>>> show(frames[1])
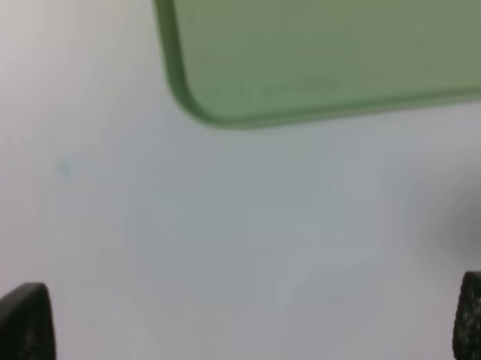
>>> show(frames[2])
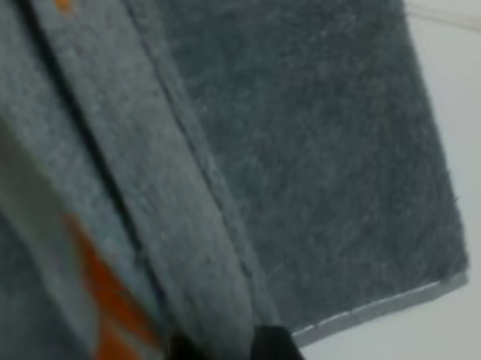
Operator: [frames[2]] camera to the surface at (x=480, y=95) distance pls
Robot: 9.3 inches
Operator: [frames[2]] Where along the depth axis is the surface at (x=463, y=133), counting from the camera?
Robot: 9.3 inches
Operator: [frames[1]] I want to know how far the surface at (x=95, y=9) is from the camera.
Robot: 12.0 inches
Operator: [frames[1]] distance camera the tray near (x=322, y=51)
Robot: 11.9 inches
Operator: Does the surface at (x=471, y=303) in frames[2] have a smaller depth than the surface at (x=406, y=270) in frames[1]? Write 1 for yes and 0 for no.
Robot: 1
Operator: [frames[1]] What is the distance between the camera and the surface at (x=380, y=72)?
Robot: 12.0 inches
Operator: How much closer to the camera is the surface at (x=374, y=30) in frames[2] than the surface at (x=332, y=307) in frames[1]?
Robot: 4.8 inches
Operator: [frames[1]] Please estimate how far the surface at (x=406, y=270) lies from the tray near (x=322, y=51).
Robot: 5.8 inches
